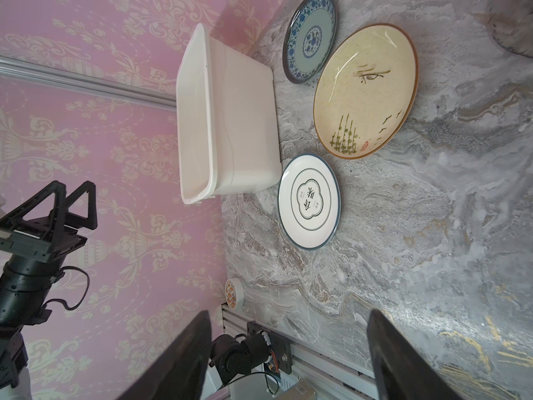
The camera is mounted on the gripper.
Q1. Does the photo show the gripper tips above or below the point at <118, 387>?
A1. above

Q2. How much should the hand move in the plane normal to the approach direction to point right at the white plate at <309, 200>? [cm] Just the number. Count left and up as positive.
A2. [-4.5, -12.6]

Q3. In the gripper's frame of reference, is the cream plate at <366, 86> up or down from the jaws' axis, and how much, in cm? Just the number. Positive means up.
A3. 7.4

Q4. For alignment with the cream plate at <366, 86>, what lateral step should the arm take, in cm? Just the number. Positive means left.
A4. -12.5

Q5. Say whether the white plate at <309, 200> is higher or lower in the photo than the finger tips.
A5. higher

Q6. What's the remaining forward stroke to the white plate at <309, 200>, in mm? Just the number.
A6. 347

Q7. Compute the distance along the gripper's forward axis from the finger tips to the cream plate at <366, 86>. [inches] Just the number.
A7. 12.9

